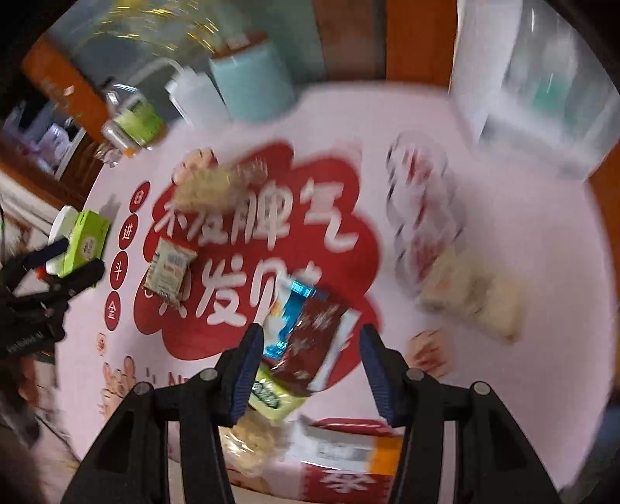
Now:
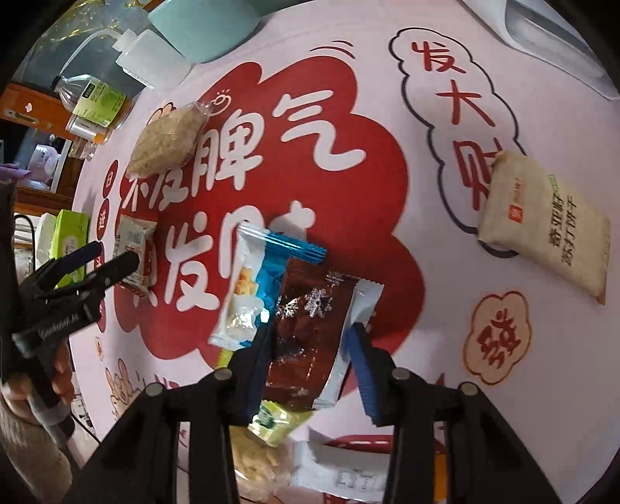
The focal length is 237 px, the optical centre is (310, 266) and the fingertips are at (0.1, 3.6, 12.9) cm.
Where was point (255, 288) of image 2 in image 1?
[282, 313]
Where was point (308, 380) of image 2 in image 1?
[309, 371]
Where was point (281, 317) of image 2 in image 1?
[297, 328]
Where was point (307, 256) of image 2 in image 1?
[315, 298]
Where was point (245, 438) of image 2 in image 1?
[249, 421]
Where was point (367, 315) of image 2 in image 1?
[347, 335]
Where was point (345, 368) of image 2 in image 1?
[332, 366]
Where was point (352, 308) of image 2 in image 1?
[339, 331]
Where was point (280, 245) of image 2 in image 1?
[300, 289]
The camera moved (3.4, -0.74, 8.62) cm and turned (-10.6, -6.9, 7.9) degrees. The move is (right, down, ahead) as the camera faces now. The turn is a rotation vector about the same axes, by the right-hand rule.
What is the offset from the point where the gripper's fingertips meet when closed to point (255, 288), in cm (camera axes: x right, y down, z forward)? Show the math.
Same point in image 1: (282, 313)
Lens distortion: small
With the camera's turn undone = (282, 313) rotated by (10.6, 6.9, -7.9) degrees = (314, 270)
Disparity in x = 314 - 255 = 59 px
Pixels from centre = 314 - 310 = 4 px
Depth = (focal length * move right - pixels from centre * move ahead) / disparity = (237 * 3.4 - 4 * 8.62) / 59 = (805.8 - 34.48) / 59 = 771.32 / 59 = 13.1 cm
Right of the camera = (x - centre x) * depth / focal length = (255 - 310) * 13.1 / 237 = -3.0 cm
Down from the camera = (y - centre y) * depth / focal length = (288 - 266) * 13.1 / 237 = 1.2 cm
From the fingertips = (right, down, depth) - fingertips = (-3.0, 1.2, 13.1) - (0.1, 3.6, 12.9) = (-3.1, -2.4, 0.2) cm
Is that point where the fingertips would close? no
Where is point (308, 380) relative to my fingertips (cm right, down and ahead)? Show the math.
Same point in image 1: (309, 371)
Lens distortion: small
With the camera's turn undone = (309, 371) rotated by (10.6, 6.9, -7.9) degrees = (348, 320)
Disparity in y = 320 - 380 = -60 px
Pixels from centre = 320 - 266 = 54 px
Depth = (focal length * move down - pixels from centre * move ahead) / disparity = (237 * (-0.74) - 54 * 8.62) / (-60) = (-175.38 - 465.48) / (-60) = -640.86 / (-60) = 10.7 cm
Right of the camera ~ -0.1 cm
Down from the camera ~ 5.6 cm
From the fingertips = (right, down, depth) - fingertips = (-0.1, 5.6, 10.7) - (0.1, 3.6, 12.9) = (-0.2, 2.0, -2.2) cm
Is that point where the fingertips would close? maybe
